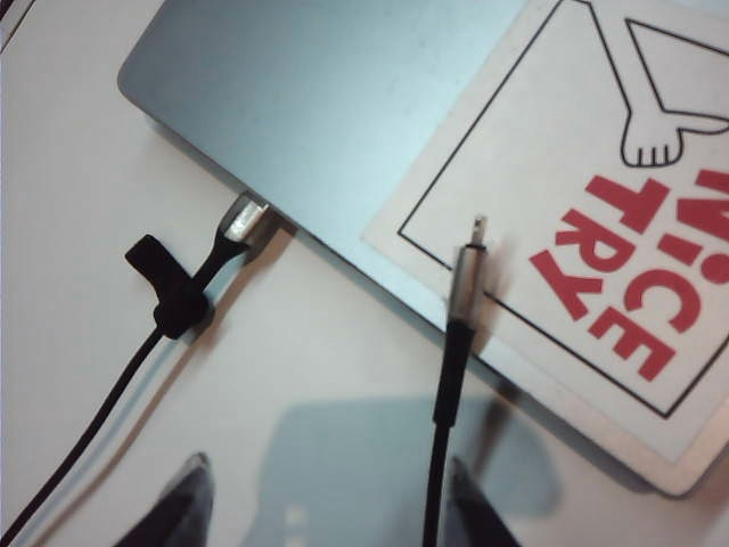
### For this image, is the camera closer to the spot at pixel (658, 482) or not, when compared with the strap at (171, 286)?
yep

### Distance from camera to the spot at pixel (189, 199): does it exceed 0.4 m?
nope

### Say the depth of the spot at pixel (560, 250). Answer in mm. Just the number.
123

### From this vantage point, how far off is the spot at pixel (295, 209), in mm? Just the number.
155

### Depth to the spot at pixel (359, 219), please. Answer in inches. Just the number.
5.7

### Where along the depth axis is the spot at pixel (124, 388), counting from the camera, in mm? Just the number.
181

